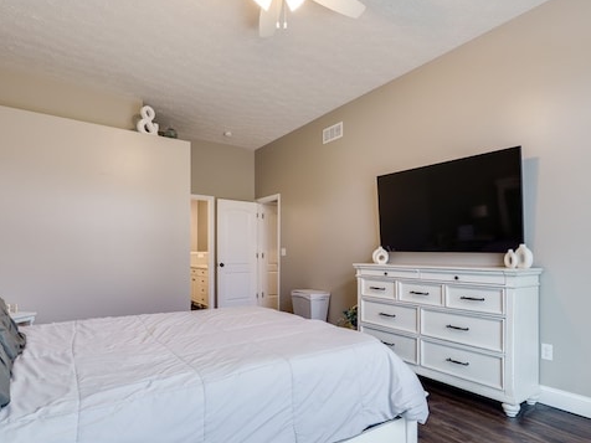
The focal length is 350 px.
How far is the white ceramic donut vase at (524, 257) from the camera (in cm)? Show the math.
Endpoints: (524, 244), (524, 268)
Actual span: about 18.4 cm
Span in pixels = 268 - 244 = 24 px
Distance from the camera = focal length * actual span / span in pixels = 350 * 18.4 / 24 = 268.3 cm
